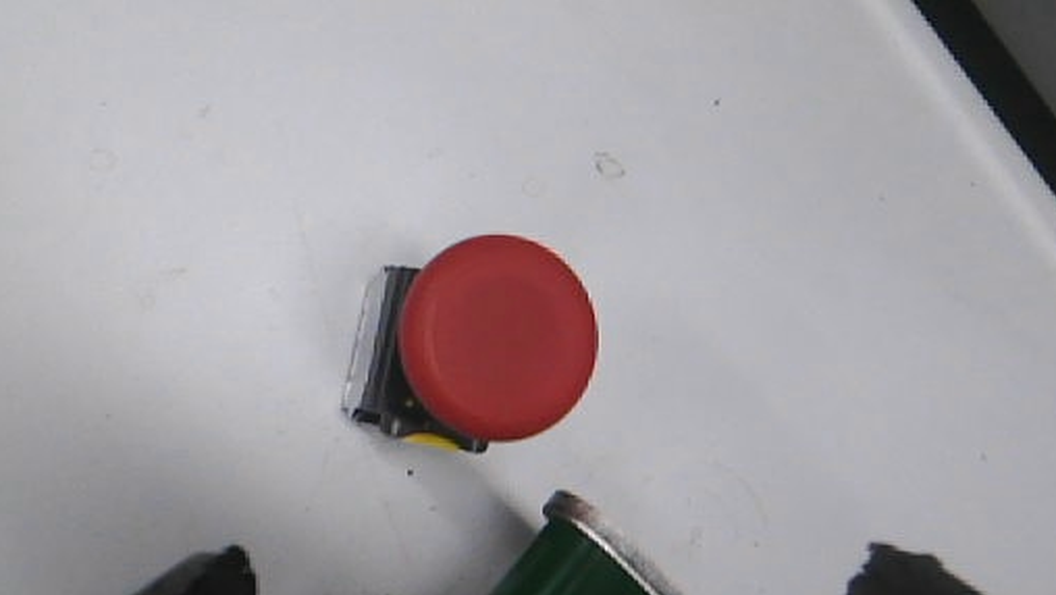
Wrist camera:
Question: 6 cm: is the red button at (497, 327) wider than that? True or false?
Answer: False.

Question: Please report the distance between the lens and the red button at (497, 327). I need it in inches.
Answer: 7.4 in.

